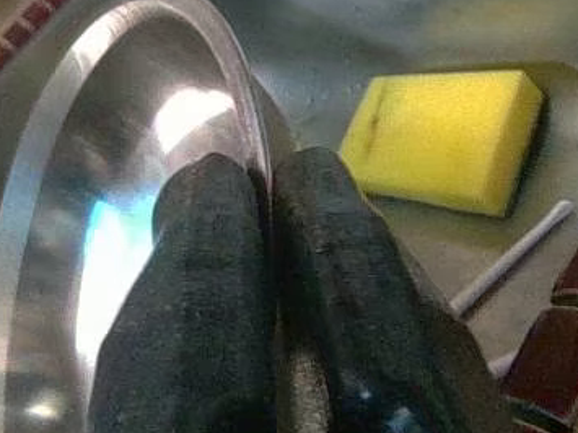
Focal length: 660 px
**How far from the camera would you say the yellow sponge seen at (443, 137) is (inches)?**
12.1 in

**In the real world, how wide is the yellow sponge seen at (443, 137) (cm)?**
9.1 cm

